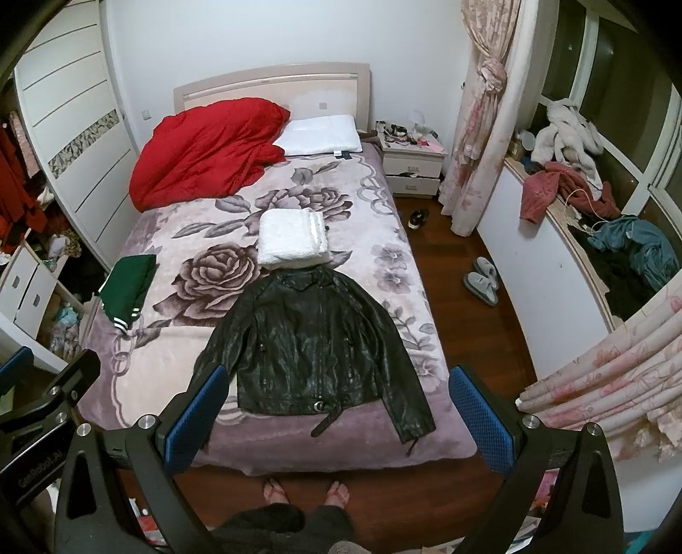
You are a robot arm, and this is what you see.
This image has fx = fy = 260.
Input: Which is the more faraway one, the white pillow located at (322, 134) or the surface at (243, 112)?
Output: The white pillow located at (322, 134) sits farther back.
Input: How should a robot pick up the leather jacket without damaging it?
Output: Grip gently at the collar or shoulders.
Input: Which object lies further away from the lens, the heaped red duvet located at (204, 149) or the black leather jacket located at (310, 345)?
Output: Probably the heaped red duvet.
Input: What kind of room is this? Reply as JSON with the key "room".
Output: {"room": "bedroom"}
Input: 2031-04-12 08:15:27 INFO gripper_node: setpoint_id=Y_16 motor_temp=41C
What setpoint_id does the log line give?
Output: The setpoint_id in the log line is Y_16.
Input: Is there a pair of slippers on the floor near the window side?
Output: Yes, a grey pair.
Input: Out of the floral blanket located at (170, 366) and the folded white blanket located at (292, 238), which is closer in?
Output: The floral blanket, I think.
